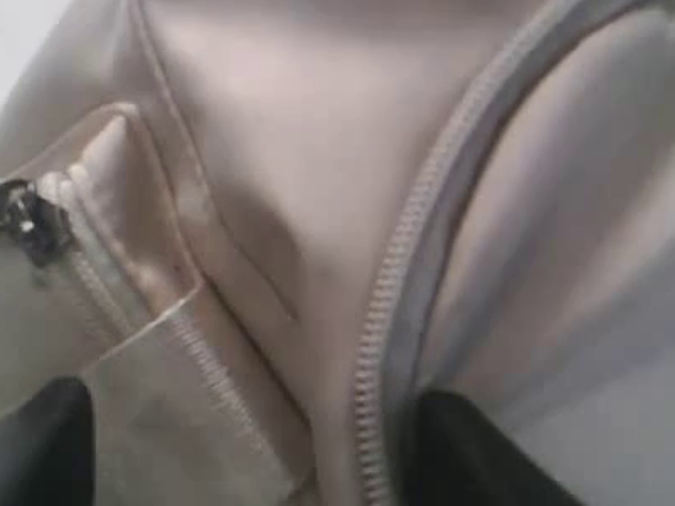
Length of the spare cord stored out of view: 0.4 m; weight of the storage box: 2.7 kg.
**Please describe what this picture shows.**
A close-up of a shiny, pinkish-beige fabric item, likely a bag or jacket, with zips and stitched seams, and two dark gripper fingers at the bottom edge.

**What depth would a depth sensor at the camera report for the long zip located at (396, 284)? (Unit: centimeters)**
~11.5 centimeters

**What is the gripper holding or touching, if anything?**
It isn't clear that the gripper is holding anything, but its dark fingers are right by some shiny fabric.

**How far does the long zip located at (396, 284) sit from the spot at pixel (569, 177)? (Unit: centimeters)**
~3.2 centimeters

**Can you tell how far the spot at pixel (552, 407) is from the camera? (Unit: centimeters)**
~13.3 centimeters

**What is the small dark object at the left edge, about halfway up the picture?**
It looks like a dark metal zip slider.

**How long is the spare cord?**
0.4 m

